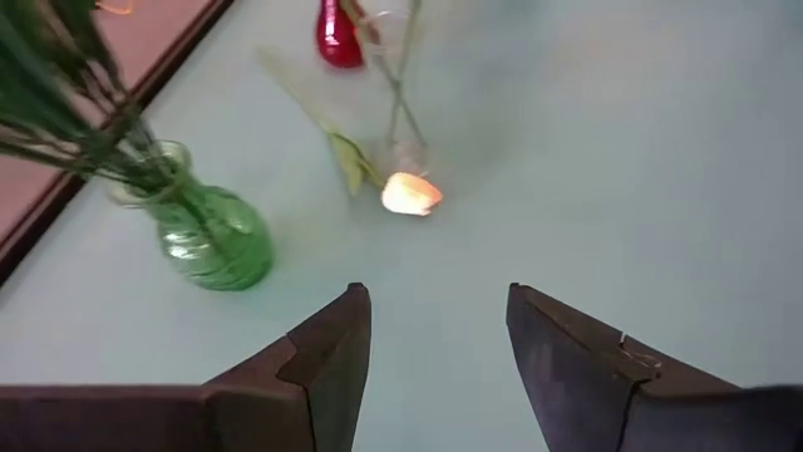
How far apart sideways are the gripper tips and the green vase near 216,246, and in what direction? Answer in millimetres.
left 145
Forward distance along the gripper's axis, fingertips to the green vase near 216,246? Answer in millimetres.
170
